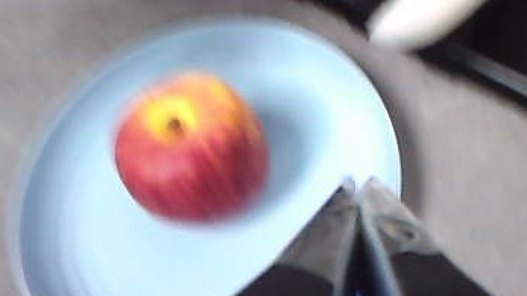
Q: For a 3cm opening, is the apple narrow enough? Answer yes or no.
A: No
Q: depth from camera for the blue plate
A: 35.4cm
Q: What depth would a depth sensor at the camera report for the apple?
A: 31.6cm
